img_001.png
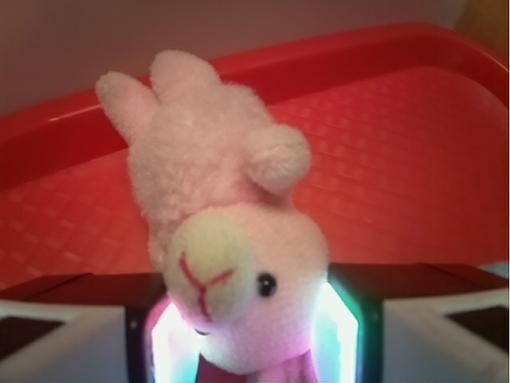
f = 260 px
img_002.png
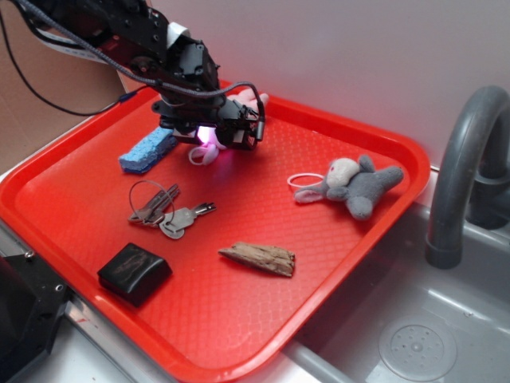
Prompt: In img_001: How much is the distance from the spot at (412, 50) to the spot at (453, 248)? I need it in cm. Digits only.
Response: 11.1

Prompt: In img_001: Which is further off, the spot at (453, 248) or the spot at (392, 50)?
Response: spot at (392, 50)

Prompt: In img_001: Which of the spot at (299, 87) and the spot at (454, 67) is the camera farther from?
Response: spot at (454, 67)

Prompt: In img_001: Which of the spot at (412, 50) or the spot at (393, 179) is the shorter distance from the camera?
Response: spot at (393, 179)

